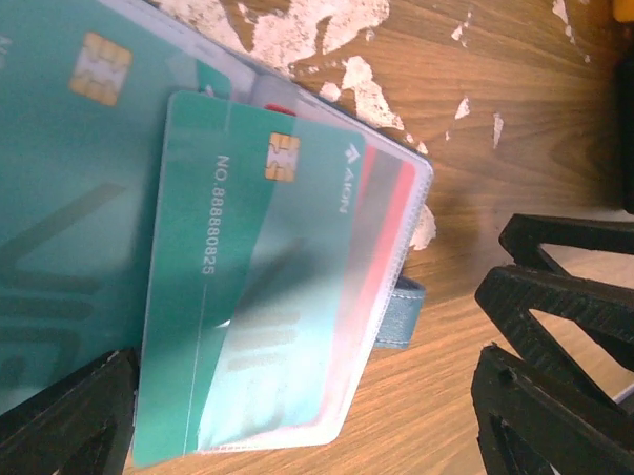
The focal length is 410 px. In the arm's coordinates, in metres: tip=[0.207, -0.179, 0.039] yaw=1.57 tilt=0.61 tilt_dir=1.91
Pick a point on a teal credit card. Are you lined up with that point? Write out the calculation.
Teal credit card: at (207, 286)
Going straight down, the gripper lands at: (267, 343)
Gap right in the image ≈ -0.016 m
Gap up in the image ≈ 0.021 m
Image right, in the arm's axes = (cos(yaw), sin(yaw)) = (cos(1.57), sin(1.57)) = (0.001, 1.000)
Image up, in the arm's axes = (-sin(yaw), cos(yaw)) = (-1.000, 0.001)
Move = gap right · image right + gap up · image up = -0.016 · (0.001, 1.000) + 0.021 · (-1.000, 0.001) = (-0.021, -0.016) m
Goal = tip + move = (0.207, -0.179) + (-0.021, -0.016) = (0.186, -0.195) m
Length of the move = √((-0.021)² + (-0.016)²) = 0.026 m
Lined up (within 0.02 m)? 0.026 ≥ 0.02, so no
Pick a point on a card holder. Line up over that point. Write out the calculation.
Card holder: at (270, 286)
Going straight down, the gripper lands at: (267, 343)
Gap right in the image ≈ 0.001 m
Gap up in the image ≈ 0.017 m
Image right, in the arm's axes = (cos(yaw), sin(yaw)) = (cos(1.57), sin(1.57)) = (0.001, 1.000)
Image up, in the arm's axes = (-sin(yaw), cos(yaw)) = (-1.000, 0.001)
Move = gap right · image right + gap up · image up = 0.001 · (0.001, 1.000) + 0.017 · (-1.000, 0.001) = (-0.017, 0.001) m
Goal = tip + move = (0.207, -0.179) + (-0.017, 0.001) = (0.190, -0.178) m
Length of the move = √((-0.017)² + 0.001²) = 0.017 m
Already lined up (within 0.02 m)? 0.017 < 0.02, so yes
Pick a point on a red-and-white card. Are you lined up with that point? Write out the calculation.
Red-and-white card: at (391, 233)
Going straight down, the gripper lands at: (267, 343)
Gap right in the image ≈ 0.043 m
Gap up in the image ≈ 0.024 m
Image right, in the arm's axes = (cos(yaw), sin(yaw)) = (cos(1.57), sin(1.57)) = (0.001, 1.000)
Image up, in the arm's axes = (-sin(yaw), cos(yaw)) = (-1.000, 0.001)
Move = gap right · image right + gap up · image up = 0.043 · (0.001, 1.000) + 0.024 · (-1.000, 0.001) = (-0.024, 0.043) m
Goal = tip + move = (0.207, -0.179) + (-0.024, 0.043) = (0.183, -0.136) m
Length of the move = √((-0.024)² + 0.043²) = 0.049 m
Lined up (within 0.02 m)? 0.049 ≥ 0.02, so no
